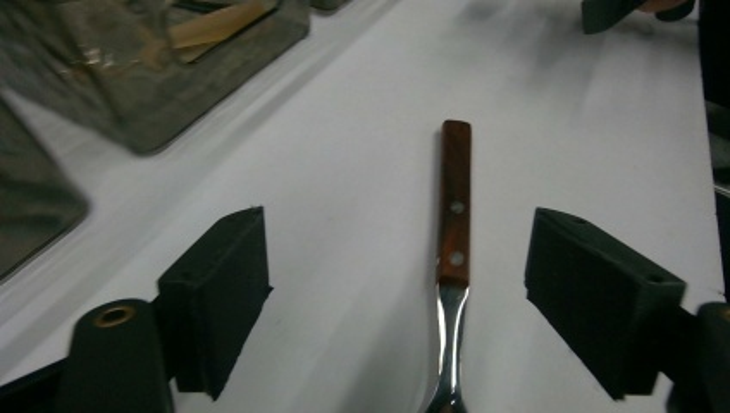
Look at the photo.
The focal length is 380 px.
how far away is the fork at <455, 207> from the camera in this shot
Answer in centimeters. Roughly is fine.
17 cm

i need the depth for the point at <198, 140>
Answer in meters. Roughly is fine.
0.19 m

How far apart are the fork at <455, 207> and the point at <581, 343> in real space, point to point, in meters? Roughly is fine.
0.09 m

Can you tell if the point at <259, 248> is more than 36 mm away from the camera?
yes

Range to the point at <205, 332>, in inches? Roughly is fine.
3 in

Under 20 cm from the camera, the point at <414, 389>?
yes

